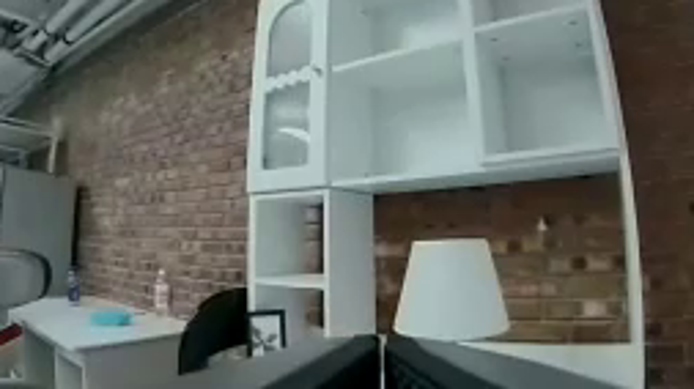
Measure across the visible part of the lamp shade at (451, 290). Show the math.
Physical span ≈ 17.8 cm
Edges: (401, 290), (500, 290)
Apparent span = 500 - 401 = 99 px
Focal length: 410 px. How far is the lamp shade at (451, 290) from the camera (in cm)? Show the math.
Distance from the camera = focal length * physical span / apparent span = 410 * 17.8 / 99 = 73.7 cm
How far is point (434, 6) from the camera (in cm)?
127.2
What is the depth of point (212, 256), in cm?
165.7
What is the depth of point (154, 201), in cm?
195.2
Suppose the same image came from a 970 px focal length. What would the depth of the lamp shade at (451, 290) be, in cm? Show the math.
Distance from the camera = focal length * physical span / apparent span = 970 * 17.8 / 99 = 174.4 cm
